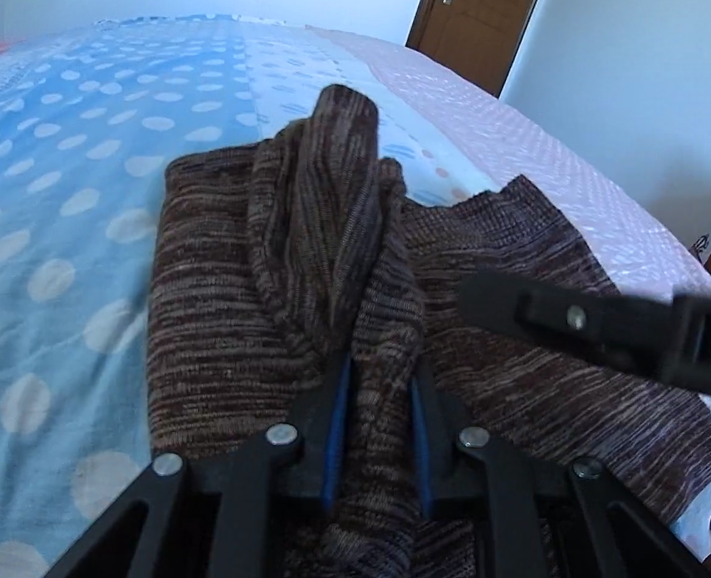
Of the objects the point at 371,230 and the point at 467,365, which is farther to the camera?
the point at 467,365

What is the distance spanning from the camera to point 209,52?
501 mm

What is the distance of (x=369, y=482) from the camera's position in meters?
0.10

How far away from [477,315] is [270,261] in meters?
0.08

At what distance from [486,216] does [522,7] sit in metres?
2.72

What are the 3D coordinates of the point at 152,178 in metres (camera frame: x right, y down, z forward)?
(-0.141, -0.073, 0.222)

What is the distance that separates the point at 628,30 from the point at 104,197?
2.61 m

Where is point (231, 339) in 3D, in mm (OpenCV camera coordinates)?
(-42, 17, 122)

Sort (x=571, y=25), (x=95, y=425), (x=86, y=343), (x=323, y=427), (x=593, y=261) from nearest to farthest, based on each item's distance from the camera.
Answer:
(x=323, y=427) → (x=95, y=425) → (x=86, y=343) → (x=593, y=261) → (x=571, y=25)

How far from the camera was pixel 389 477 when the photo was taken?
98 mm

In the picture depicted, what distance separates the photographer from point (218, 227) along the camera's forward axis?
0.493 feet

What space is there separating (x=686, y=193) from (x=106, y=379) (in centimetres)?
226.0

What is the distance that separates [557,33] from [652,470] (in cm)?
282.4

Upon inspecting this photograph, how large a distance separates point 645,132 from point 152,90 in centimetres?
229.0

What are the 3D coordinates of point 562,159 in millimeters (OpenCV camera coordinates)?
(330, -206, 507)

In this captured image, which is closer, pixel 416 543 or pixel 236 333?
pixel 416 543

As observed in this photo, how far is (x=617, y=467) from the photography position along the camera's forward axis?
133 mm

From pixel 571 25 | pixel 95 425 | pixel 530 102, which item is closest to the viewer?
pixel 95 425

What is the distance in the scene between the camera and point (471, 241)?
22.3 cm

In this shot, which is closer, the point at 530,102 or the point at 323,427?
the point at 323,427

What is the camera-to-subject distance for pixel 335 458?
2.96 inches

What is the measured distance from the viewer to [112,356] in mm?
133

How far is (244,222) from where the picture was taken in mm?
154
